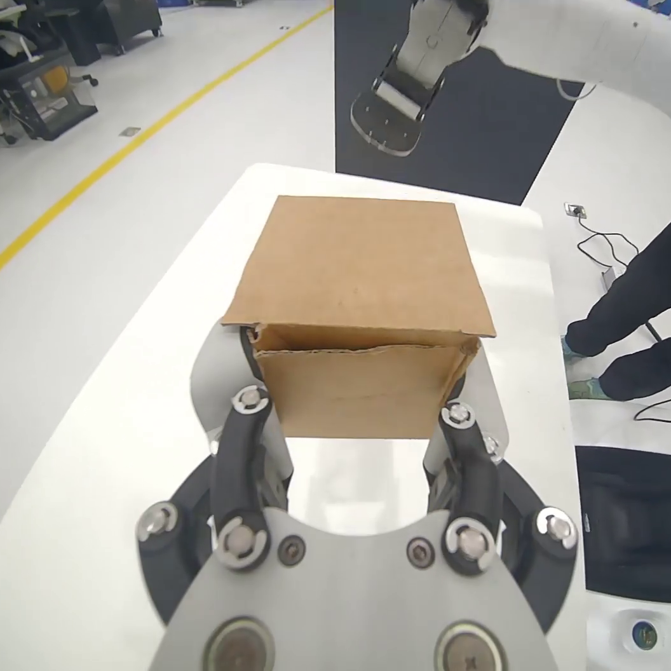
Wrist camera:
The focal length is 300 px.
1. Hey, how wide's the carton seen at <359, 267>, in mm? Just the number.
84
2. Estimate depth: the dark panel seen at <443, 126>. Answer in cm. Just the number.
98.0
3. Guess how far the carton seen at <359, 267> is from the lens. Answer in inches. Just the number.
4.3
